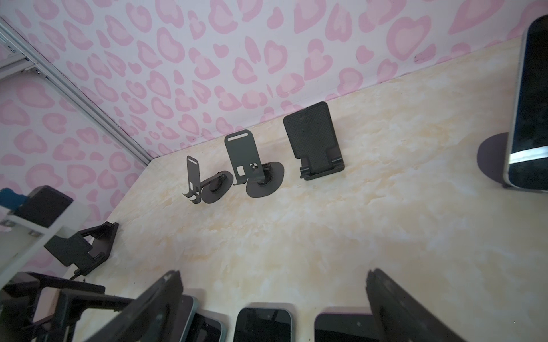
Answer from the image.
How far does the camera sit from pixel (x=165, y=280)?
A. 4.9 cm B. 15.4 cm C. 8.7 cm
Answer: C
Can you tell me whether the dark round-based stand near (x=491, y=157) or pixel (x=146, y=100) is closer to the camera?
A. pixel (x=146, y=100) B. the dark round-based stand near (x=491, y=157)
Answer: B
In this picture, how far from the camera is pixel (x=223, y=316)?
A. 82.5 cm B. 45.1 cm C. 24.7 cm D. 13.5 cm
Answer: C
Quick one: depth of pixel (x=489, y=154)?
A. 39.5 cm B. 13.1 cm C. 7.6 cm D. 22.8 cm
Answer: D
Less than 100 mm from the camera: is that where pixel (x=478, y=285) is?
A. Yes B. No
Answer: B
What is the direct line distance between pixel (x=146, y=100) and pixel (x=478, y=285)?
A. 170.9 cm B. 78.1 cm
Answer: B
